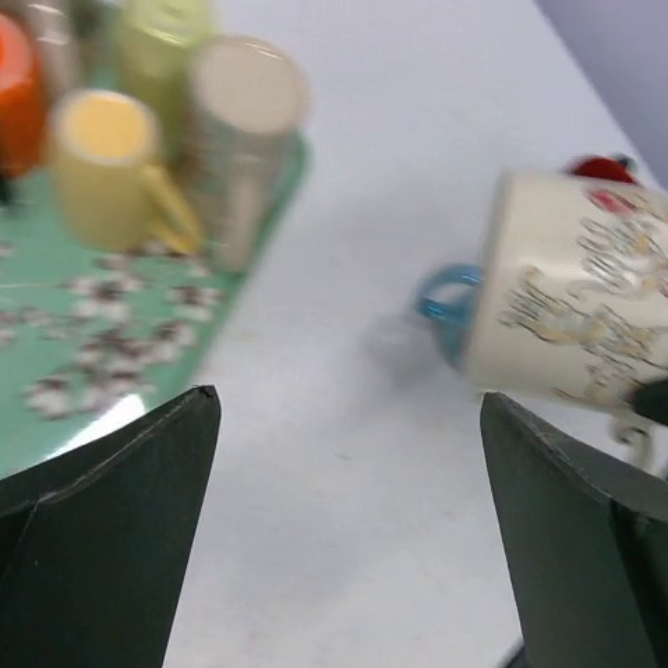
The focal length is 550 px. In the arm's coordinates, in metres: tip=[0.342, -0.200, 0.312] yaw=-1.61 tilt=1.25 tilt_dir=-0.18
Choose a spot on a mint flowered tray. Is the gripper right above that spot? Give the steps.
Mint flowered tray: pixel (56, 339)
Where the gripper would land: (209, 482)
Offset right in the picture ≈ -0.118 m
Offset up in the picture ≈ 0.093 m
Picture right, in the arm's axes = (cos(yaw), sin(yaw)) = (cos(-1.61), sin(-1.61)) = (-0.039, -0.999)
Picture up, in the arm's axes = (-sin(yaw), cos(yaw)) = (0.999, -0.039)
Move = offset right * picture right + offset up * picture up = -0.118 * (-0.039, -0.999) + 0.093 * (0.999, -0.039) = (0.098, 0.114) m
Goal = tip + move = (0.342, -0.200) + (0.098, 0.114) = (0.440, -0.086) m
Length of the move = sqrt(0.098^2 + 0.114^2) = 0.150 m
Lined up (within 0.02 m)? 0.150 >= 0.02, so no
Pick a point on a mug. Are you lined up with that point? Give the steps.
Mug: pixel (122, 200)
Where the gripper would land: (209, 482)
Offset right in the picture ≈ -0.085 m
Offset up in the picture ≈ 0.173 m
Picture right, in the arm's axes = (cos(yaw), sin(yaw)) = (cos(-1.61), sin(-1.61)) = (-0.039, -0.999)
Picture up, in the arm's axes = (-sin(yaw), cos(yaw)) = (0.999, -0.039)
Move = offset right * picture right + offset up * picture up = -0.085 * (-0.039, -0.999) + 0.173 * (0.999, -0.039) = (0.176, 0.078) m
Goal = tip + move = (0.342, -0.200) + (0.176, 0.078) = (0.518, -0.122) m
Length of the move = sqrt(0.176^2 + 0.078^2) = 0.193 m
Lined up (within 0.02 m)? 0.193 >= 0.02, so no
